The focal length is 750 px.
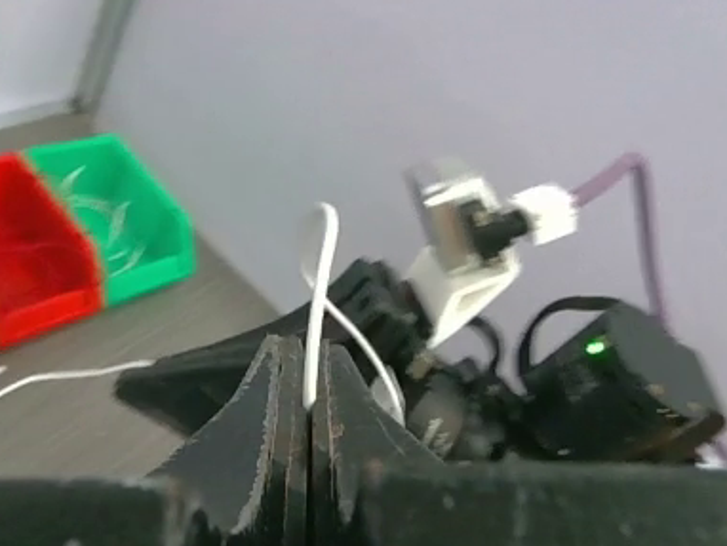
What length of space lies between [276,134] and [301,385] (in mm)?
774

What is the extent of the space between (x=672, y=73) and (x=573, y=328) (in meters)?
0.263

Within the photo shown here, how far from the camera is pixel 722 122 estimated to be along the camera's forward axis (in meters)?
0.628

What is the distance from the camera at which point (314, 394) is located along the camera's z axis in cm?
10.8

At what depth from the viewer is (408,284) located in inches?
12.63

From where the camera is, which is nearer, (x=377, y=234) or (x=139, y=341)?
(x=139, y=341)

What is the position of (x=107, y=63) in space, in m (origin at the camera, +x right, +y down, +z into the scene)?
(-0.331, -0.271, 0.945)

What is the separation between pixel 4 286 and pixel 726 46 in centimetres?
68.0

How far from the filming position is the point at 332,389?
11.0 centimetres

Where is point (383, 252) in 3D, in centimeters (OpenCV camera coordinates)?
(2.1, -2.4, 84.5)

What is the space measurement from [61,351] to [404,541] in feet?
2.408

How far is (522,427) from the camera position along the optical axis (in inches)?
12.78

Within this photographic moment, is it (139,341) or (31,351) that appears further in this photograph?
(139,341)

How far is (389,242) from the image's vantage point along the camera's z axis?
2.748 feet

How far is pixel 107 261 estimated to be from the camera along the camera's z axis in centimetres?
79.9

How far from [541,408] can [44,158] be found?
629 millimetres

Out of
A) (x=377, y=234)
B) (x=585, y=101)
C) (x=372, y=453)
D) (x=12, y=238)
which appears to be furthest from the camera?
(x=377, y=234)

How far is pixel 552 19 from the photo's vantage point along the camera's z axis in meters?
0.664

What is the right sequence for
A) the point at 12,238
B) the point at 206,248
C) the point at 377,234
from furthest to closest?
the point at 206,248
the point at 377,234
the point at 12,238

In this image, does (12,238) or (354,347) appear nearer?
(354,347)

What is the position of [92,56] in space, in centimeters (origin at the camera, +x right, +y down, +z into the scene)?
(-35.0, -28.0, 94.0)

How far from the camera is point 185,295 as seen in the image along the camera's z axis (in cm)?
83.0

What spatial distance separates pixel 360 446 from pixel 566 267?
681mm
